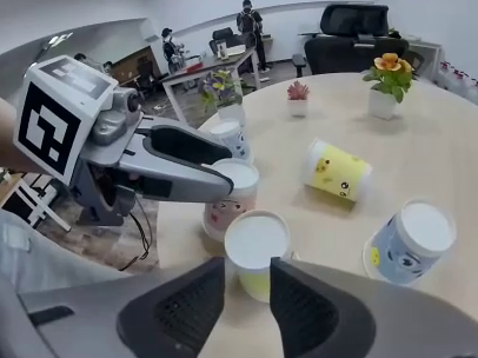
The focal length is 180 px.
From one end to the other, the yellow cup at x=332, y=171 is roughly 8.5 cm.
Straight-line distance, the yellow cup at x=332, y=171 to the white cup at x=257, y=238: 13.3 cm.
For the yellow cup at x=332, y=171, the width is 5.7 cm.
